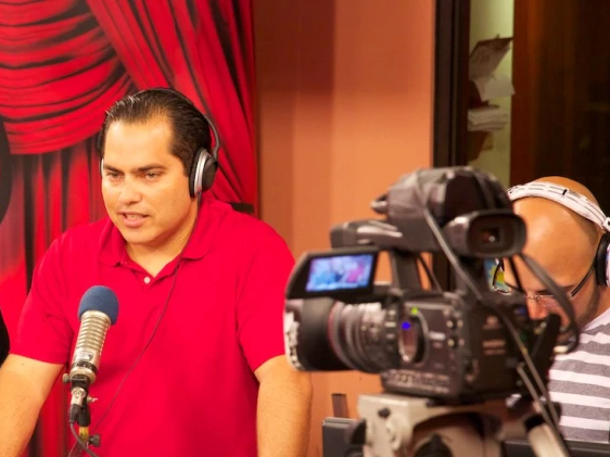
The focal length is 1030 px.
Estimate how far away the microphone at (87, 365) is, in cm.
180.7
